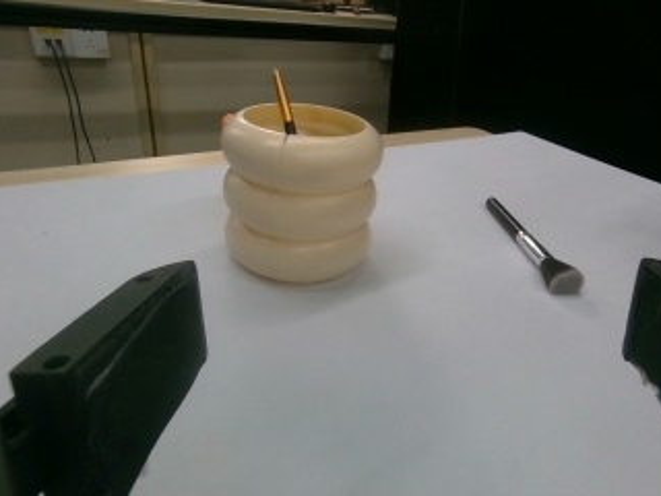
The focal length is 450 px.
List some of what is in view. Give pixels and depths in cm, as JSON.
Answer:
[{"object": "loose brush", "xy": [531, 244], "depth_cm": 35.6}, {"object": "holder", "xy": [302, 191], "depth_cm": 26.3}]

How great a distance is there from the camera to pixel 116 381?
6.5cm

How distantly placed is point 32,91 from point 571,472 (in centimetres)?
146.8

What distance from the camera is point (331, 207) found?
0.27 m

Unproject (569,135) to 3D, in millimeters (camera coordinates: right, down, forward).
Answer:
(625, -295, 1120)

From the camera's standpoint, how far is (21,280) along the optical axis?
288 millimetres

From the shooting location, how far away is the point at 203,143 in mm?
1595

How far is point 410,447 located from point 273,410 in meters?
0.07

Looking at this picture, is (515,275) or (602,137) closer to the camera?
(515,275)

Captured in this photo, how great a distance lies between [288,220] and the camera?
0.27m

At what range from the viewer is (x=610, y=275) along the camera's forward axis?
0.34 metres

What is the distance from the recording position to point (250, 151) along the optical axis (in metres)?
0.26

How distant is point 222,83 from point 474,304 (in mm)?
1445

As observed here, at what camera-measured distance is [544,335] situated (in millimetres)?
273

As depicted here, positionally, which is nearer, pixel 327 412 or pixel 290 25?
pixel 327 412

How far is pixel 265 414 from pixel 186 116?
147.4cm

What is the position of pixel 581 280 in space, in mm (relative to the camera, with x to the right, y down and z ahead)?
(183, 23, 312)

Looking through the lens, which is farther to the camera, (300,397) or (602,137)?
(602,137)
